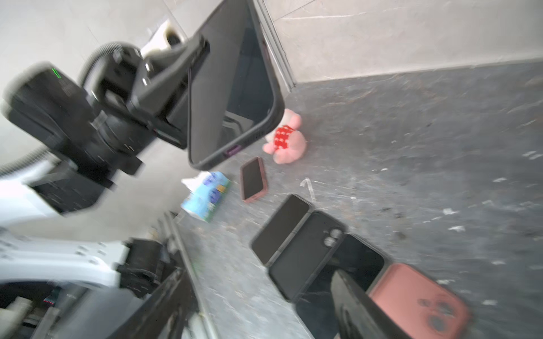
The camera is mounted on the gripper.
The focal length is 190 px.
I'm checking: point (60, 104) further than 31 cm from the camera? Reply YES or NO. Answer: NO
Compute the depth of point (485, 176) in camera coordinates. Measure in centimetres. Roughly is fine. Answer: roughly 27 cm
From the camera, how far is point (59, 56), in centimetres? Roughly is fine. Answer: roughly 48 cm
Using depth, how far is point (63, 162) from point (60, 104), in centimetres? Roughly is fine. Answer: roughly 6 cm
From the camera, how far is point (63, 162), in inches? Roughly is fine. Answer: roughly 9 in
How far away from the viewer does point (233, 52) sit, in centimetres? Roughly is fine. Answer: roughly 14 cm
